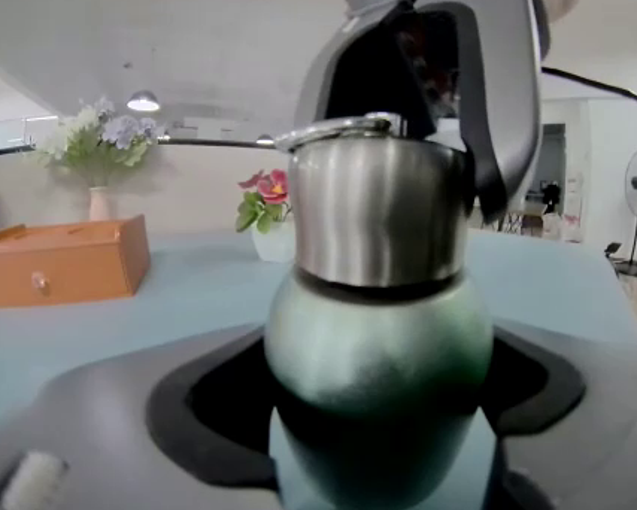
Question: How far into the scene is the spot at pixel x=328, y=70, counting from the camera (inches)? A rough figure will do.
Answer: The depth is 3 inches.

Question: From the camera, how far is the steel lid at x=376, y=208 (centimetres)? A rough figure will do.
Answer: The depth is 6 centimetres.

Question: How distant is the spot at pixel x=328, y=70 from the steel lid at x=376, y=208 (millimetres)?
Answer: I'd say 74 millimetres.

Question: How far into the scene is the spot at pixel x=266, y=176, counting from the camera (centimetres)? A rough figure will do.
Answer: It's roughly 34 centimetres from the lens.

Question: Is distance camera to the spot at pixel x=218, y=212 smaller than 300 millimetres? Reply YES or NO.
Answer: NO

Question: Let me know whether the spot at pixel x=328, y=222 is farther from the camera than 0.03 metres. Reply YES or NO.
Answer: YES

